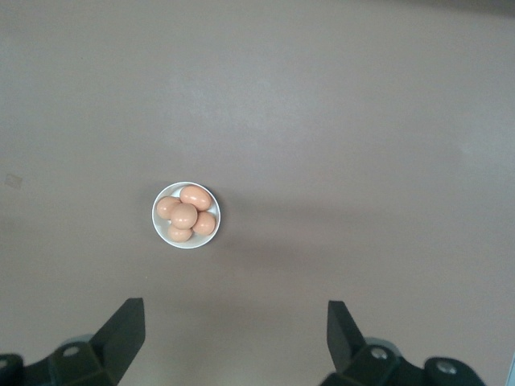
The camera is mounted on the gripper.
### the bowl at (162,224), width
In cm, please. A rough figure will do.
12 centimetres.

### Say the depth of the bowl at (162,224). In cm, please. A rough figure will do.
55 centimetres.

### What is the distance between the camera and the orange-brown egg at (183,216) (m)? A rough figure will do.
0.52 metres.

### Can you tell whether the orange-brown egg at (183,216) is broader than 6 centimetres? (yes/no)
No.

